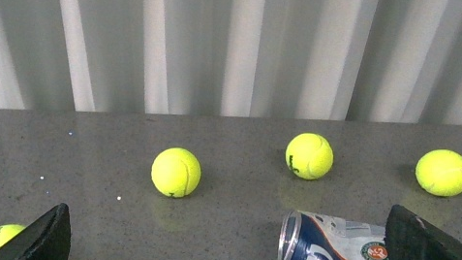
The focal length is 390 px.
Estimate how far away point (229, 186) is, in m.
0.564
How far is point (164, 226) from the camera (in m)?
0.487
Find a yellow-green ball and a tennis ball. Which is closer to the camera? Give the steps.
Yellow-green ball: pixel (309, 155), depth: about 55.6 cm
Tennis ball: pixel (175, 170), depth: about 50.5 cm
Compare the depths: 50.5 < 55.6
Closer to the camera: tennis ball
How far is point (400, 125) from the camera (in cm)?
74.9
